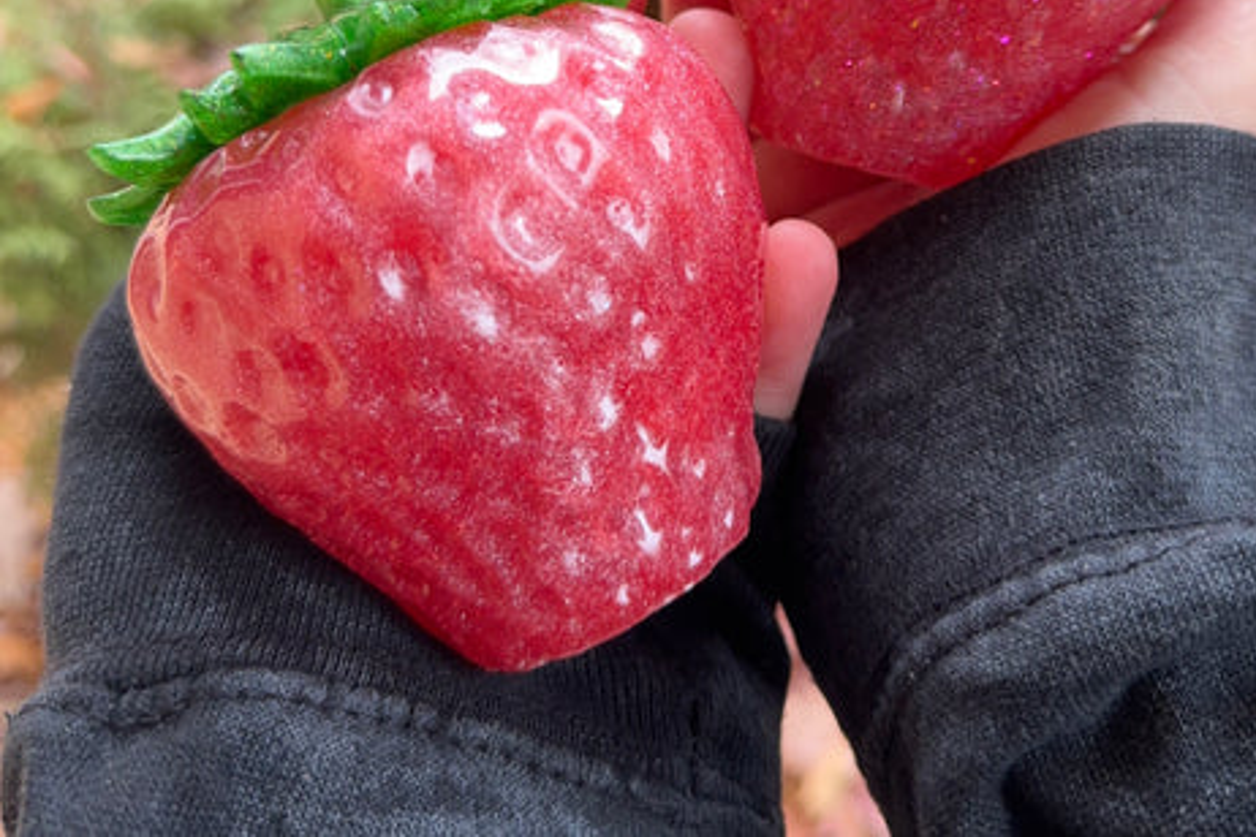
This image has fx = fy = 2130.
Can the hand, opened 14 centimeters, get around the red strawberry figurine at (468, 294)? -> Yes
